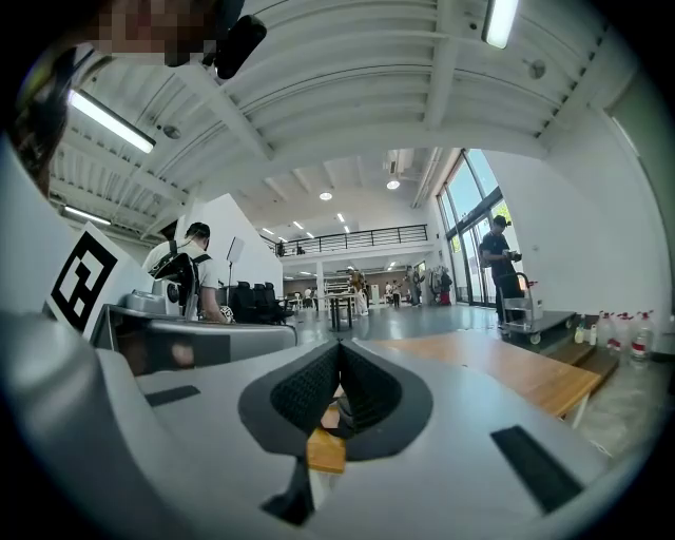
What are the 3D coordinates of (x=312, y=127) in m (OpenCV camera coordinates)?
(-0.319, -1.553, 1.474)

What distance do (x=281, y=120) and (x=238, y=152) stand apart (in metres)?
0.749

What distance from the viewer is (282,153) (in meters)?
1.671

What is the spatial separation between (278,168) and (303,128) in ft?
1.872

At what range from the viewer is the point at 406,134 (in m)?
1.402

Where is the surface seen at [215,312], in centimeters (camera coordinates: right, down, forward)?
(-96.6, 38.4, 101.6)

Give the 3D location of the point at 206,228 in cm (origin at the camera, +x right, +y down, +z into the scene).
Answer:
(-118.2, -30.6, 113.8)

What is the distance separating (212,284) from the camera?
40.78 inches

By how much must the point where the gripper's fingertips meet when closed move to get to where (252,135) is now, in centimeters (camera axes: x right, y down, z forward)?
(-97.4, -147.6, 124.6)

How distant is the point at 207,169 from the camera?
69.32 inches

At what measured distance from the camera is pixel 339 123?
4.775ft

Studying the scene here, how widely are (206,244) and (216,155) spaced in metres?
1.455

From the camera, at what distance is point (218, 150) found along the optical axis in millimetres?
1511

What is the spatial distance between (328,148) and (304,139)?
353mm

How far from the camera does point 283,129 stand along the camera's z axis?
1.452m

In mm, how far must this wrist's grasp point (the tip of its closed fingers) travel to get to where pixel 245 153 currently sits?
2502

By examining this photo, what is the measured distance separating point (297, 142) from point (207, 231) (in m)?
1.431

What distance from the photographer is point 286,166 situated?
1.749 m

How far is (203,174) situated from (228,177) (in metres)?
0.548

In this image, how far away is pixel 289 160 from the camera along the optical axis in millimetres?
1677
